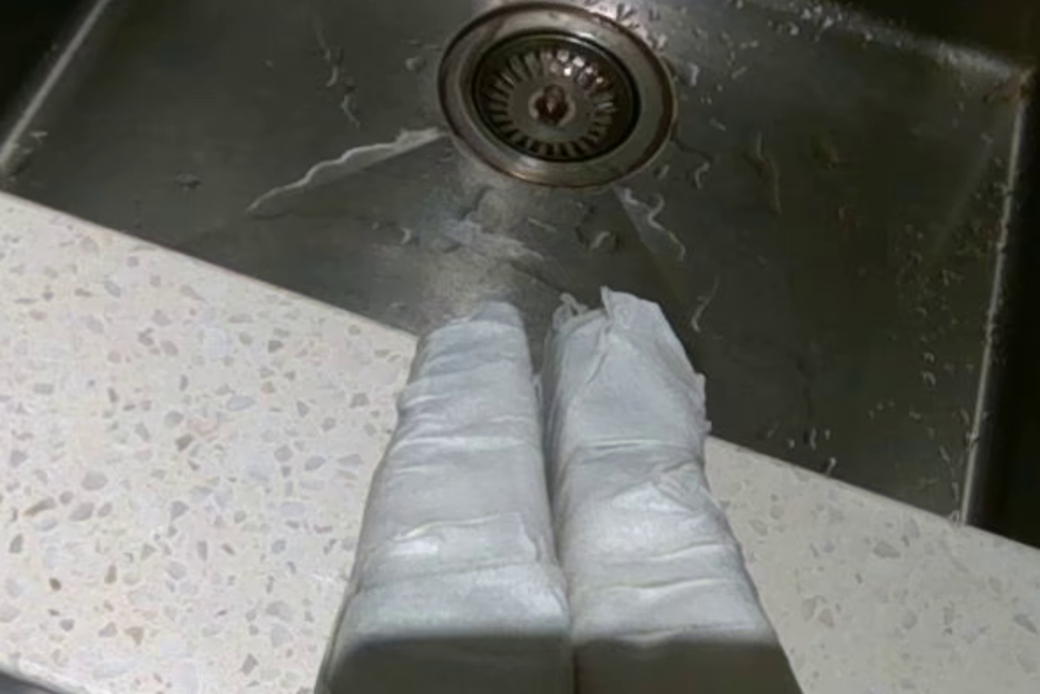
The width across the drain strainer works out to 117 millimetres.
